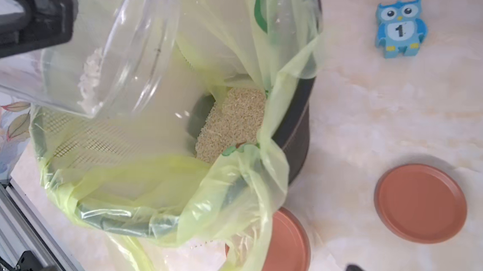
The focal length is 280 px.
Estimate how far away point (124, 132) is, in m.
0.304
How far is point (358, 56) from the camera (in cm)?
39.5
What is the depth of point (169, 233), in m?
0.155
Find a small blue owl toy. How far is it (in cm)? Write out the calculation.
Position in the image: (402, 28)
Edge pixels: (395, 3), (404, 54)
Apparent size = sqrt((404 - 395)**2 + (54 - 3)**2) = 52 px
Physical size ~ 6.6 cm
Depth = focal length * physical size / apparent size = 280 * 6.6 / 52 = 35.5 cm
